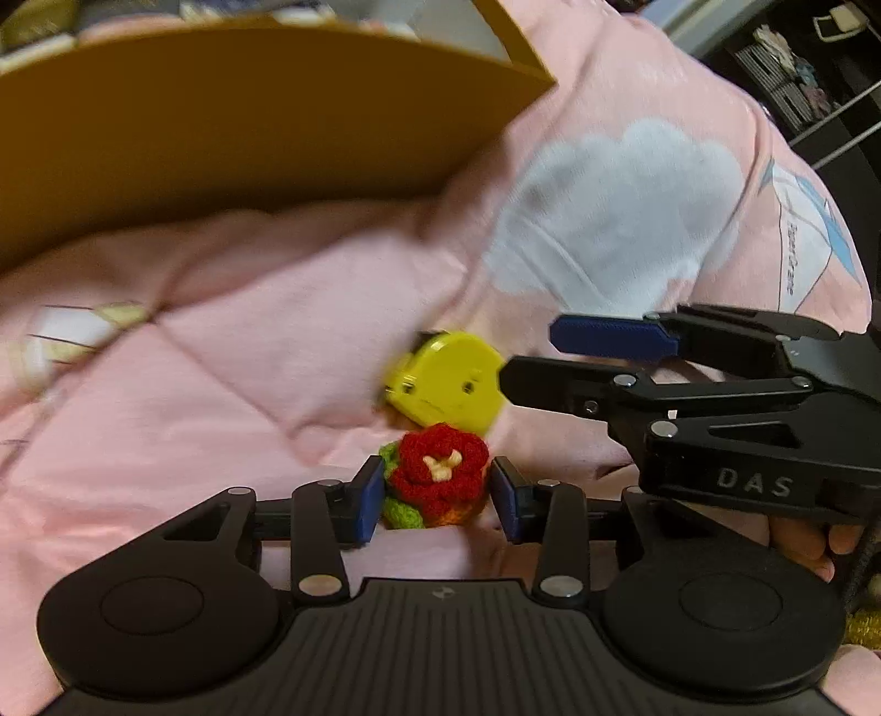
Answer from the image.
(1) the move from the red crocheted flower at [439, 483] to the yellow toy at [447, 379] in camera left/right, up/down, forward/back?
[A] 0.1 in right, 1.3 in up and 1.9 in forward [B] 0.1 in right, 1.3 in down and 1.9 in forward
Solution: [A] 0.1 in right, 1.3 in up and 1.9 in forward
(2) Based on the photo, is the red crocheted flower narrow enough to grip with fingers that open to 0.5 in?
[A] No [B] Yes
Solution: [A] No
